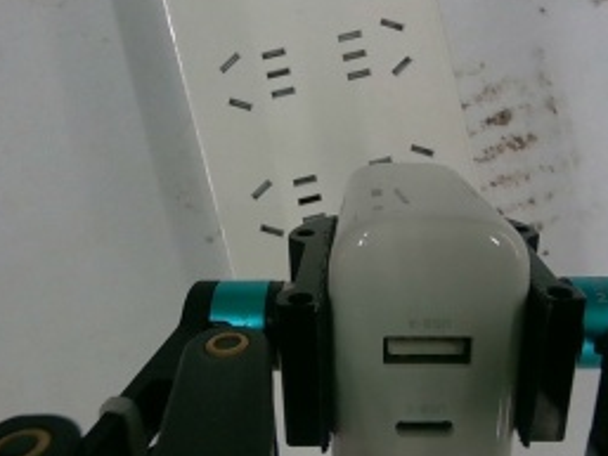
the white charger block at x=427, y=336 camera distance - 7.7 cm.
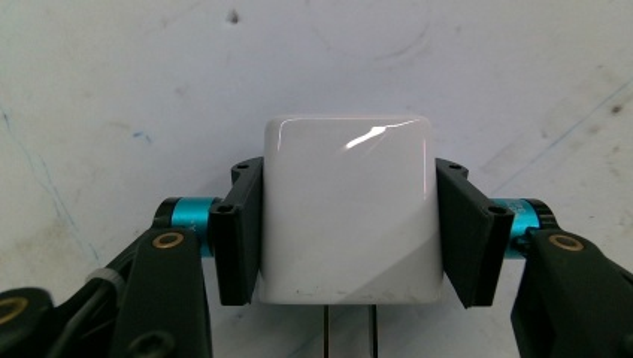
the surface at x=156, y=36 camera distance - 13.5 cm.
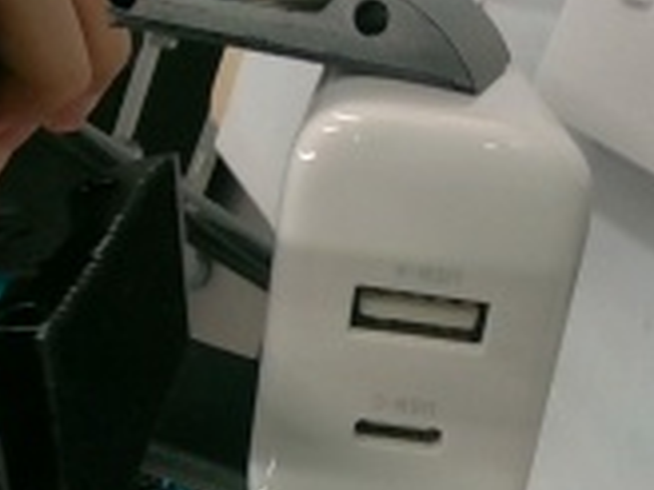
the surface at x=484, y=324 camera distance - 6.7 cm.
